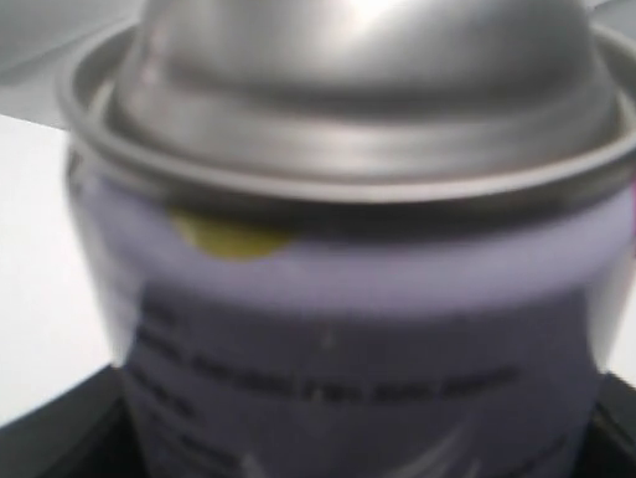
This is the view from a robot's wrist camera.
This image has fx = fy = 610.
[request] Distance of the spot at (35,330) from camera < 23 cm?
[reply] no
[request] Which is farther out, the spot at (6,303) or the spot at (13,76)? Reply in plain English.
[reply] Of the spot at (6,303) and the spot at (13,76), the more remote from the camera is the spot at (13,76).
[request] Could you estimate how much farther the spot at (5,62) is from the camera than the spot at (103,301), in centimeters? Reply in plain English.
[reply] The difference in camera distance, the spot at (5,62) minus the spot at (103,301), is 61 cm.
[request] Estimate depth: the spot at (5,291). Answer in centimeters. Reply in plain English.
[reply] The camera sees the spot at (5,291) at a depth of 38 cm.
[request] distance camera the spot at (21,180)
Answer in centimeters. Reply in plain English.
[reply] The distance from the camera to the spot at (21,180) is 51 cm.
